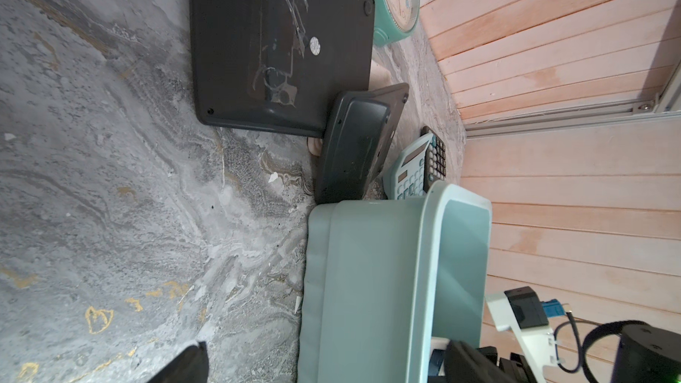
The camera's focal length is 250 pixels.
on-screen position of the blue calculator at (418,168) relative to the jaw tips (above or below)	Above.
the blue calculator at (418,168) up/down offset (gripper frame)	Down 4.6 centimetres.
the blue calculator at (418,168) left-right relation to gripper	Right.
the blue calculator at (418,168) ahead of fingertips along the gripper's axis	34.9 centimetres.
